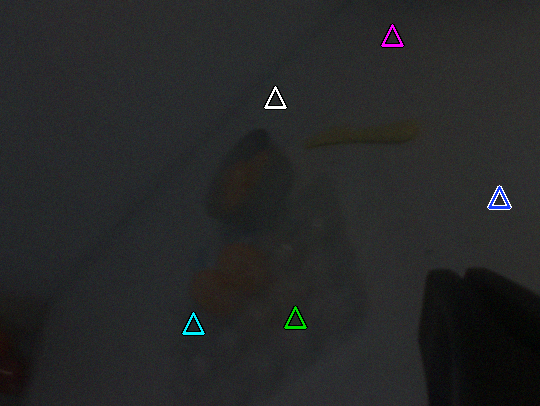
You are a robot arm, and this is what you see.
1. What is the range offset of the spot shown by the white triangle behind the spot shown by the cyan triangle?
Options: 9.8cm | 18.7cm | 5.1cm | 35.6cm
18.7cm
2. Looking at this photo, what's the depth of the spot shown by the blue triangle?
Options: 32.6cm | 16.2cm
32.6cm
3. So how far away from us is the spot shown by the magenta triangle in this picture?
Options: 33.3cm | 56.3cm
56.3cm
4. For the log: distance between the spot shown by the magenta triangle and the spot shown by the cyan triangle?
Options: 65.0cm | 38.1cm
38.1cm
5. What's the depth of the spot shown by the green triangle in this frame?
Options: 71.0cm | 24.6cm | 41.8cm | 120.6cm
41.8cm
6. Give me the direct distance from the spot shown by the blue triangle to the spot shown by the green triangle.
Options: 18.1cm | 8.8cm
18.1cm
